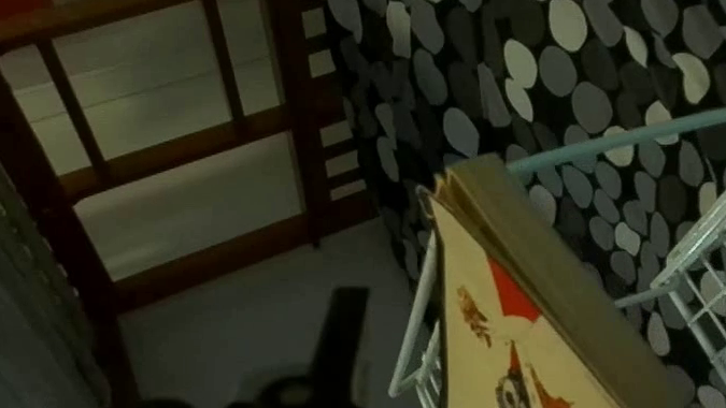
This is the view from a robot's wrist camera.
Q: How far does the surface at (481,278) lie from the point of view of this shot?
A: Somewhere near 23.8 centimeters.
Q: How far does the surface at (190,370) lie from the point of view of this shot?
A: Somewhere near 183.2 centimeters.
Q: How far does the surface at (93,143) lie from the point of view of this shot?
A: Somewhere near 169.6 centimeters.
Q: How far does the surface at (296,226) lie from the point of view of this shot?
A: Somewhere near 198.6 centimeters.
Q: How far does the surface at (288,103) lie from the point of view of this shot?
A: Somewhere near 175.5 centimeters.
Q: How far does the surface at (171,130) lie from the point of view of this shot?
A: Somewhere near 177.4 centimeters.
